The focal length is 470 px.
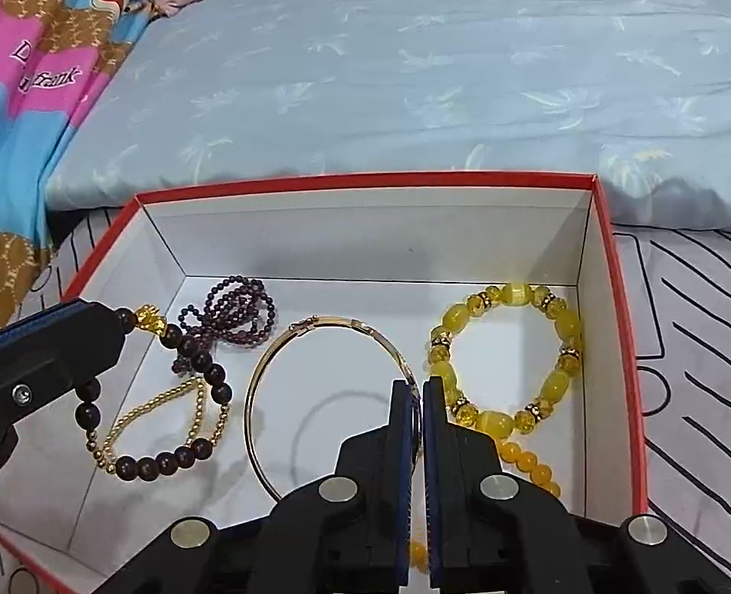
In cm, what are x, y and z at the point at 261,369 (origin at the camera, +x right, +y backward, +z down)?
(-4.8, -21.5, 3.3)

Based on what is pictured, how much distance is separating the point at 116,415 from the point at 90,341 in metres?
0.130

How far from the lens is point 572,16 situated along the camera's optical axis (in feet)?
1.126

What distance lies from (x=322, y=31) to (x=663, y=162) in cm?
33.4

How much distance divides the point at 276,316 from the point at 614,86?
25.0 cm

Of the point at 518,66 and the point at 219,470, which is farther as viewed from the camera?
the point at 518,66

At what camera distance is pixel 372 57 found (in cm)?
33.7

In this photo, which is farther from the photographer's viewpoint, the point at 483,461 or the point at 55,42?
the point at 55,42

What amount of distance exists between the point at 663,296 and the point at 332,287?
6.45 inches

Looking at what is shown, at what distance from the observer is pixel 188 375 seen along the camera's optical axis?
0.226m

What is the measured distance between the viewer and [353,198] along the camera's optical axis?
201mm

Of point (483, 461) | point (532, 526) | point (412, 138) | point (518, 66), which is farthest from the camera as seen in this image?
point (518, 66)

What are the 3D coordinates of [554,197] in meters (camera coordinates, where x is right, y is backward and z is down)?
(0.074, -0.175, -0.039)

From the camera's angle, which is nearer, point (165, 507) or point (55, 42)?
point (165, 507)

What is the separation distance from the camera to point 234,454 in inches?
7.63

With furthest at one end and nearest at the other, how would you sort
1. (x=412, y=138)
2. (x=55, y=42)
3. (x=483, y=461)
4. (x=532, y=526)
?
(x=55, y=42) → (x=412, y=138) → (x=483, y=461) → (x=532, y=526)

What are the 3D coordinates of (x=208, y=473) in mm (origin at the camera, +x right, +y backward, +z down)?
(-70, -190, 77)

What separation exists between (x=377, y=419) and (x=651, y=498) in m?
0.114

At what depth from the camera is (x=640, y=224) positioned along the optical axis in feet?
0.704

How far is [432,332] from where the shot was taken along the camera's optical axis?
208mm

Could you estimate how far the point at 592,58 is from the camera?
0.285m

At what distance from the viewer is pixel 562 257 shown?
7.74 inches

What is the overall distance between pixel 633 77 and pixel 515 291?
191 mm
